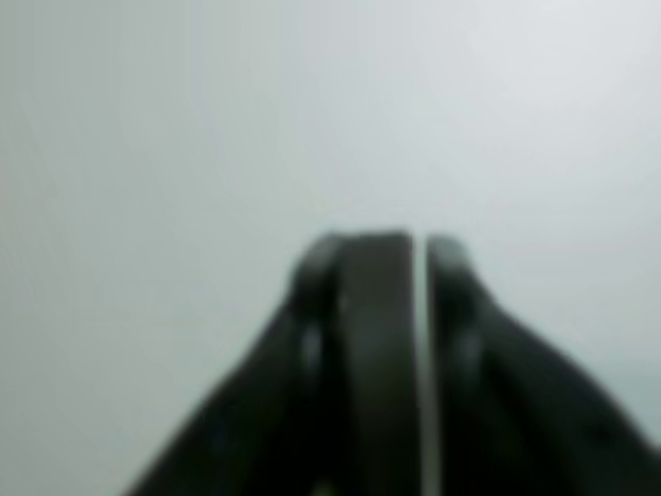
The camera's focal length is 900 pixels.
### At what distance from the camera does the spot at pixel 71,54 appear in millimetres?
149 mm

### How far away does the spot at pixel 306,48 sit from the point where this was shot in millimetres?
151 mm

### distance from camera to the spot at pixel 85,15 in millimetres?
150 mm

